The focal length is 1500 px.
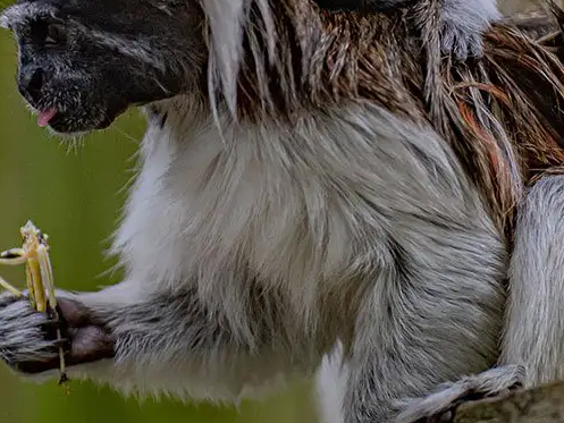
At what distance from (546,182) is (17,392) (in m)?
1.50

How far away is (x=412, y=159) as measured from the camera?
2.38m

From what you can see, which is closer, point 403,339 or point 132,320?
point 403,339

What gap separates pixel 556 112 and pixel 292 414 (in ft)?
4.30

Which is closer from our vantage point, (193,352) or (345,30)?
(345,30)

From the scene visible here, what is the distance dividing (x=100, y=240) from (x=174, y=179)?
0.87 metres

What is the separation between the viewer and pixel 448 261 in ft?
7.75

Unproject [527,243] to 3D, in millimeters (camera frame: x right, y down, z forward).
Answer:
(395, 51, 2414)

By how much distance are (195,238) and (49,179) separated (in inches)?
35.4

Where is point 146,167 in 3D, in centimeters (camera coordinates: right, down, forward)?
(-25, -8, 279)

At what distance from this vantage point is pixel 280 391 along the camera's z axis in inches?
132

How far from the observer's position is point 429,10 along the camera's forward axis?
2.55 m

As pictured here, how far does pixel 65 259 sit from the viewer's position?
3.40 metres

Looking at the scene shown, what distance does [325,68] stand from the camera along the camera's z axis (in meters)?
2.42

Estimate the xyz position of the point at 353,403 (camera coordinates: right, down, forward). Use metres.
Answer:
(0.11, 0.30, 2.34)

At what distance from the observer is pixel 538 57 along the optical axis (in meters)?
2.62

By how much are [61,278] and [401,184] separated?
4.10 feet

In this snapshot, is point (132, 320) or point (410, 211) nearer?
point (410, 211)

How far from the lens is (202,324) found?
9.64ft

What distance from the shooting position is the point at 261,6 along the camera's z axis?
7.90ft

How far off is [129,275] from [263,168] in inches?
24.4
